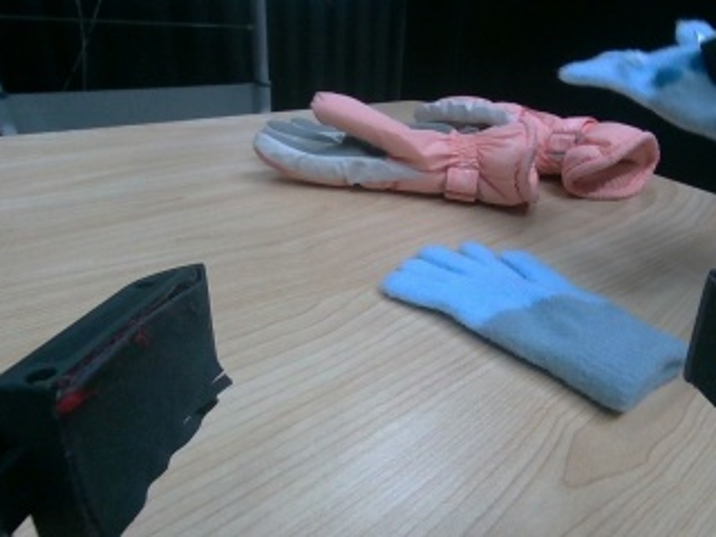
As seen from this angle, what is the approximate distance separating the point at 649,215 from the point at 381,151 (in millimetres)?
210

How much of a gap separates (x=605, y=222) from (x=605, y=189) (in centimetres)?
5.3

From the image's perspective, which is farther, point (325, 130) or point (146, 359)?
point (325, 130)

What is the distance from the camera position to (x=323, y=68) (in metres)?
1.774

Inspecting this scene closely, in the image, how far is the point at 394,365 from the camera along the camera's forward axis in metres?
0.196

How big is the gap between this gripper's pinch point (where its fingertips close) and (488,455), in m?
0.076

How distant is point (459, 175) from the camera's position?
1.080 ft

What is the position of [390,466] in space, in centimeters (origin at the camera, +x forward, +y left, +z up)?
(15.5, -1.1, -6.3)

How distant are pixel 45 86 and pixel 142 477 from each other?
170.0cm

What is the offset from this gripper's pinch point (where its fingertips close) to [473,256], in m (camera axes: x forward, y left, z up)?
(0.150, -0.043, 0.014)

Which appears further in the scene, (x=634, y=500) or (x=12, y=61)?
(x=12, y=61)

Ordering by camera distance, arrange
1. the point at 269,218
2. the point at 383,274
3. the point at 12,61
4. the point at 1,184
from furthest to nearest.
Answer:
the point at 12,61 > the point at 1,184 > the point at 269,218 > the point at 383,274

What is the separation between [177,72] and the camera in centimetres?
159.2

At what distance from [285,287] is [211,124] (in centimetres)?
31.4

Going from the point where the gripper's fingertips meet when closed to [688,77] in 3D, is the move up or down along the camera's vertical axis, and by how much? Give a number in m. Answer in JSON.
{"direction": "up", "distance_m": 0.103}

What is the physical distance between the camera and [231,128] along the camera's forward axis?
0.484 m

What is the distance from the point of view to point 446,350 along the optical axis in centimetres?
20.6

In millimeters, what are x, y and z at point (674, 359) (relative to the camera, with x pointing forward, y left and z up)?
(185, -129, -37)

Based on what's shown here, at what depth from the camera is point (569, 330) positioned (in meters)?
0.196

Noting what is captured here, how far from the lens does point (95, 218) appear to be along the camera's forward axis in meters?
0.301

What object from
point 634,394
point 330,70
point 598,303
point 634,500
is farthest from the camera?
point 330,70

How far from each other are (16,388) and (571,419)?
0.170 metres

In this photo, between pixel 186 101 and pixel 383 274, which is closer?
pixel 383 274

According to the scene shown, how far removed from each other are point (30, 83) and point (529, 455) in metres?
1.685

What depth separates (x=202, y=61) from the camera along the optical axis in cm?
161.4

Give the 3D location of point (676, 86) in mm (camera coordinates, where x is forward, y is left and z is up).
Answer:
(228, -160, 92)

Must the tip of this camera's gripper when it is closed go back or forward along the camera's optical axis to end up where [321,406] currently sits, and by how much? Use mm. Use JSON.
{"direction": "forward", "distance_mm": 64}
